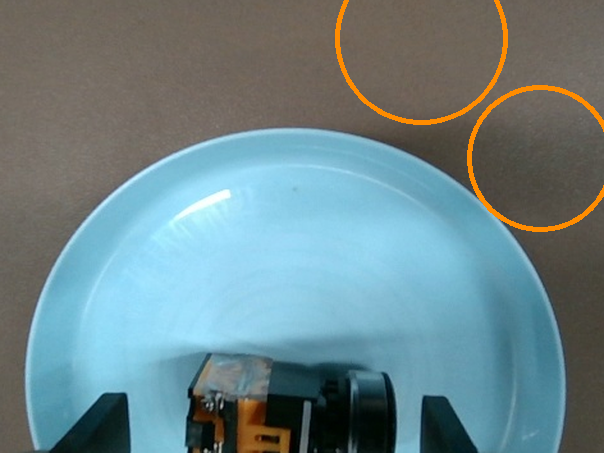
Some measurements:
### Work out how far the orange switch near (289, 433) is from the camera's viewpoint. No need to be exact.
Around 154 mm

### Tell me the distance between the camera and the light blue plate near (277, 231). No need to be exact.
Around 175 mm

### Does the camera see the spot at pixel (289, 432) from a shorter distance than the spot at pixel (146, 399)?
Yes

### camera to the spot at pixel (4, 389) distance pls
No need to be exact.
Around 192 mm

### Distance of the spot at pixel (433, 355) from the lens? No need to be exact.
Around 179 mm

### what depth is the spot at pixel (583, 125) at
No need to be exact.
Around 174 mm

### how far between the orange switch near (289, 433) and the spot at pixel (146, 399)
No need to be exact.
Around 64 mm

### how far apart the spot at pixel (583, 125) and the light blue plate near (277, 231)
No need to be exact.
Around 115 mm

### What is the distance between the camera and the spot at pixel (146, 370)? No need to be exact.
Around 184 mm

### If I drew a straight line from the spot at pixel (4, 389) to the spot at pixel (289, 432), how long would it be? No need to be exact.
Around 119 mm

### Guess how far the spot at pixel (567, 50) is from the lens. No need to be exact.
Around 172 mm

